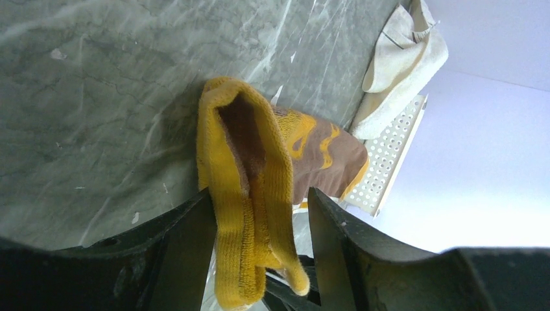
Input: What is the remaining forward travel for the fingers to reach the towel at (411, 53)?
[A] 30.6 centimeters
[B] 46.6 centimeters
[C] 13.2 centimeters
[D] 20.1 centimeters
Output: [A]
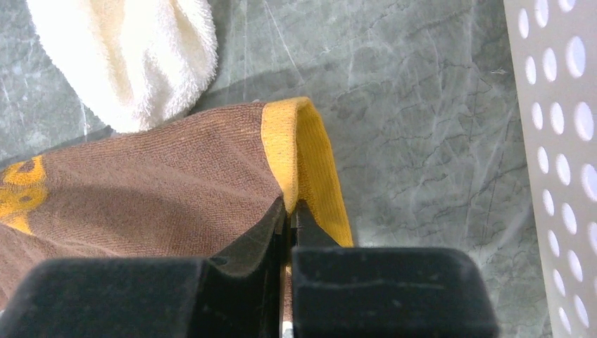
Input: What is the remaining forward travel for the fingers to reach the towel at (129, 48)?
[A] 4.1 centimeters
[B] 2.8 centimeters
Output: [A]
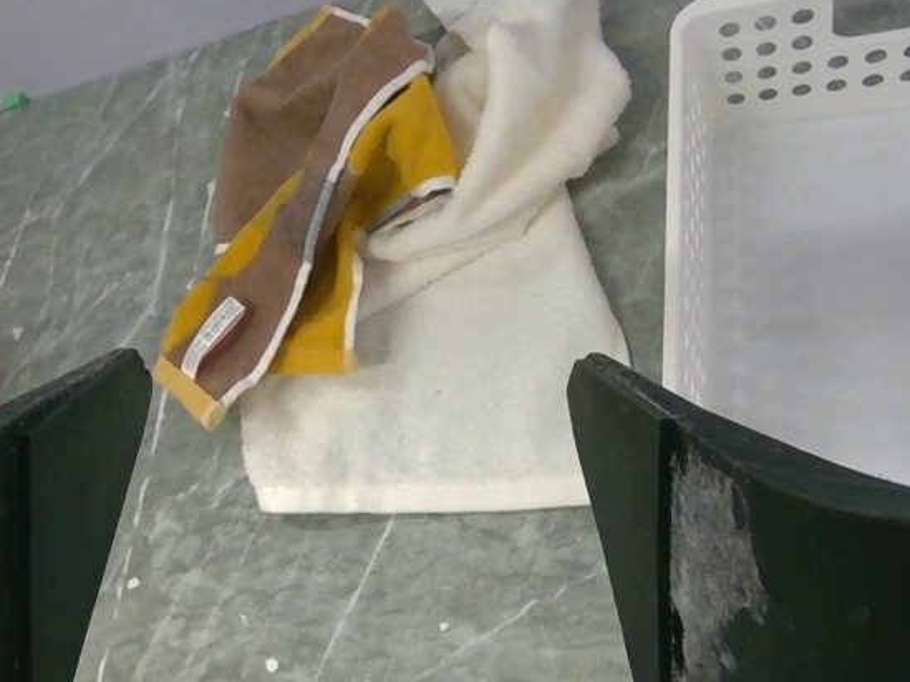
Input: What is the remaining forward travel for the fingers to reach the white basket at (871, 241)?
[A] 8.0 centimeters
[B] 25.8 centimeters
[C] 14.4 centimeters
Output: [C]
